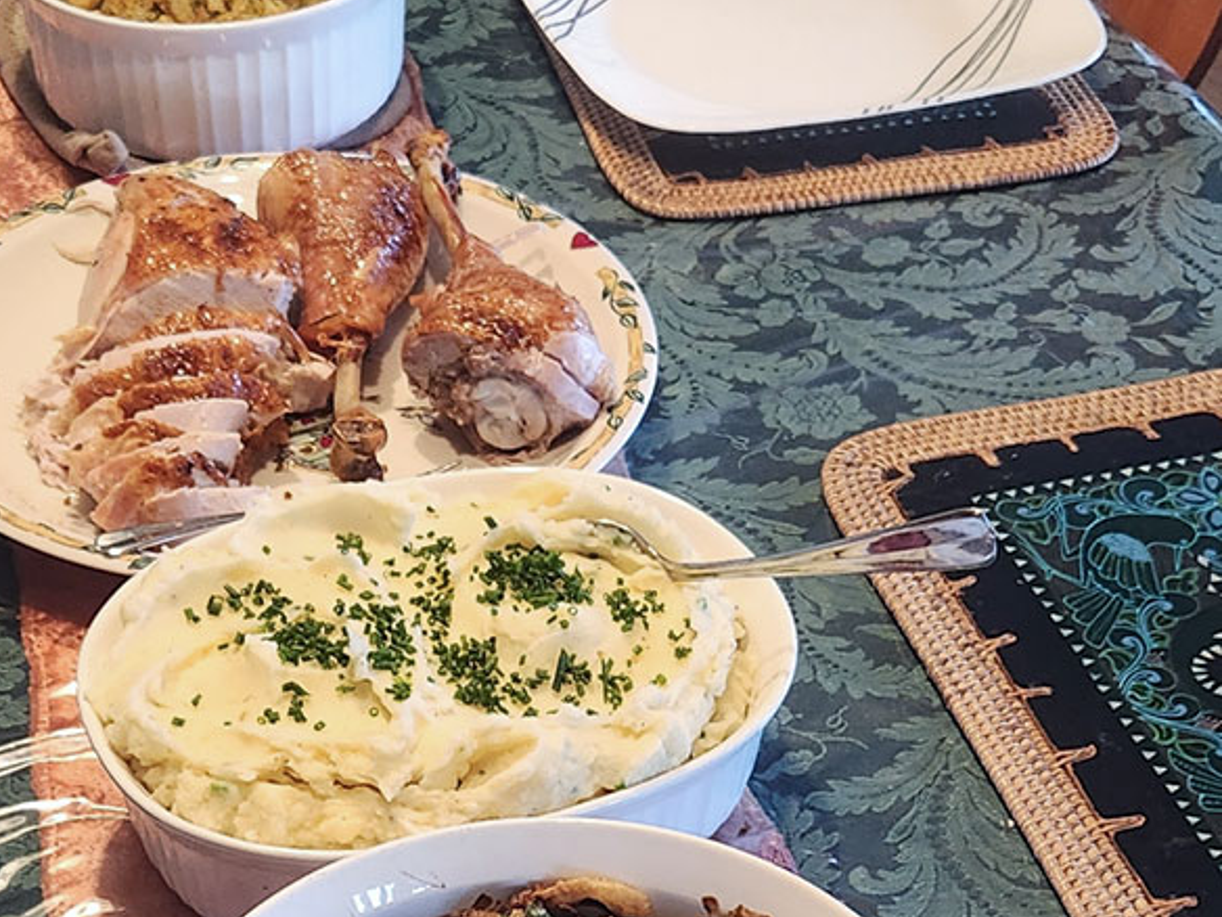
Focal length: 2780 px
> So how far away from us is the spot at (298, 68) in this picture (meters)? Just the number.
1.305
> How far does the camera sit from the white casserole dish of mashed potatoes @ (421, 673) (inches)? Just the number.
37.7
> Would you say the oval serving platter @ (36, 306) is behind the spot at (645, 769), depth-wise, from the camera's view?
yes
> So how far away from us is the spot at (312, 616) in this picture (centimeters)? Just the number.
97.8
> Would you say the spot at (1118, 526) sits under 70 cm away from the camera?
no
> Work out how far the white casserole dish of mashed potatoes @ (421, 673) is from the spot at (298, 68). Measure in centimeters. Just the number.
46.2
